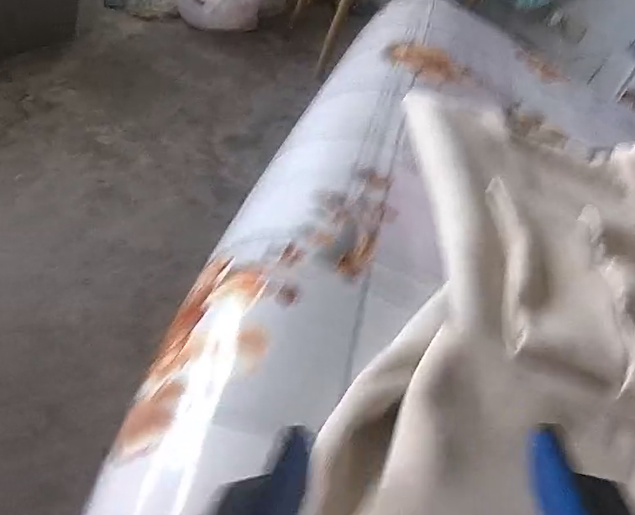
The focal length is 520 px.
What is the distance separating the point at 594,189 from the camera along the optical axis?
0.330 m

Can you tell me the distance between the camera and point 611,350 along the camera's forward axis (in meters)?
0.204

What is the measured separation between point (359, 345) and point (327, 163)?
0.118m

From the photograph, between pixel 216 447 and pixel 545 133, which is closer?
pixel 216 447

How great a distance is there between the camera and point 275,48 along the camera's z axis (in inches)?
57.40

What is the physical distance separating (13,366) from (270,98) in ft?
2.871

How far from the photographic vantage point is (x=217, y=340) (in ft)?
0.616

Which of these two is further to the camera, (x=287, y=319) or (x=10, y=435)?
(x=10, y=435)

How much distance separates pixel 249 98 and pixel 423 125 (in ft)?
3.324

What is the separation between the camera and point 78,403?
0.626 metres

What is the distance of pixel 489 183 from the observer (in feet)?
0.874

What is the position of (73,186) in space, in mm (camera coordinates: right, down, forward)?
(-458, -139, 885)

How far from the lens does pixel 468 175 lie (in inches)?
10.32

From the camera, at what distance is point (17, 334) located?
0.665 m

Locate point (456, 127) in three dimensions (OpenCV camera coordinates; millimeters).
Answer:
(80, -79, 295)

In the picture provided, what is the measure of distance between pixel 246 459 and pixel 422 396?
62 mm

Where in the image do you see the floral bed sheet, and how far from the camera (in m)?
(286, 247), 0.225 m

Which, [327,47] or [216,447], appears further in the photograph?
[327,47]
